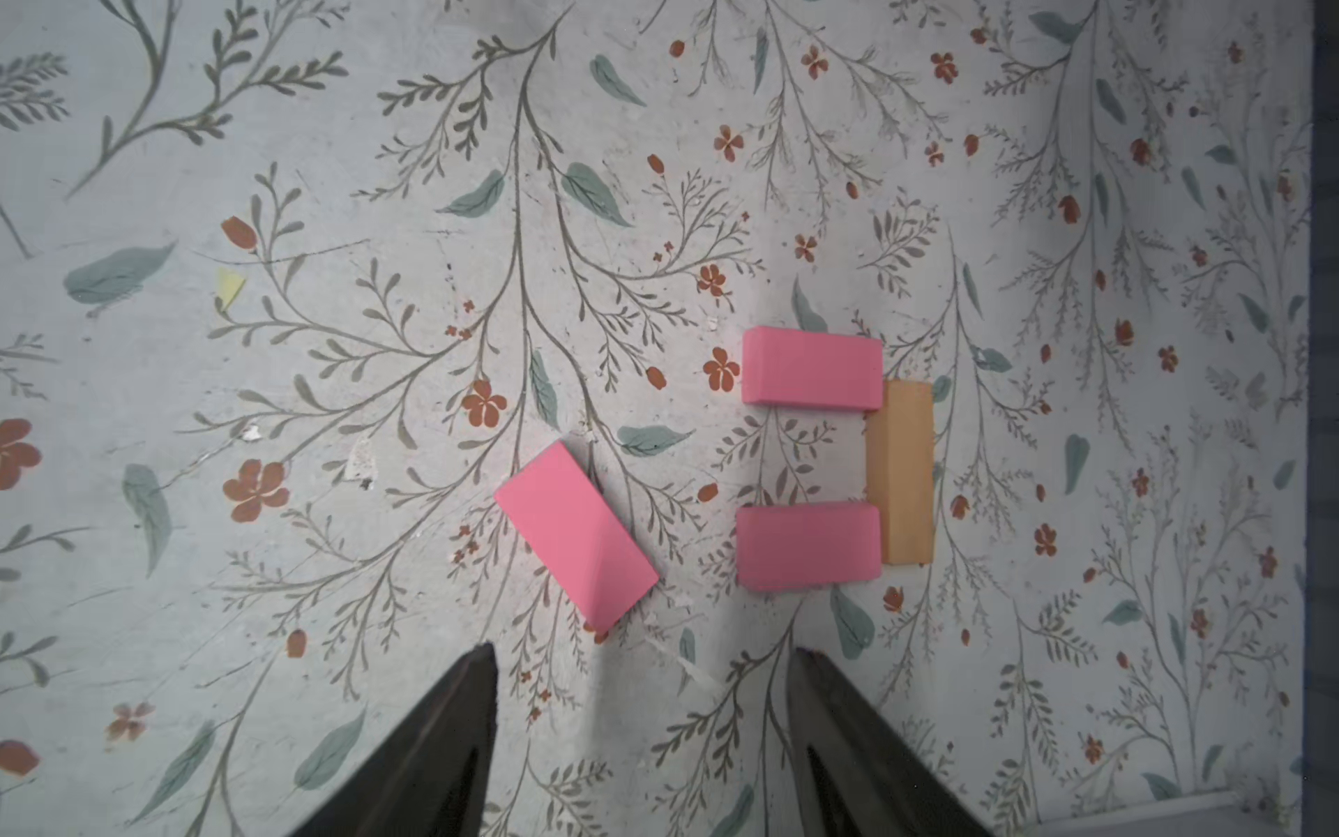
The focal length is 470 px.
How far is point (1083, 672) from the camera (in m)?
0.250
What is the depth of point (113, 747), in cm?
13.8
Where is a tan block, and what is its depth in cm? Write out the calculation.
Pixel: (898, 471)
Edges: (866, 472), (932, 472)
Size in pixels = 932 - 866 = 66 px
Physical size: about 2.9 cm
Distance = focal length * physical size / size in pixels = 470 * 2.9 / 66 = 20.7 cm
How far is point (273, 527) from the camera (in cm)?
15.2
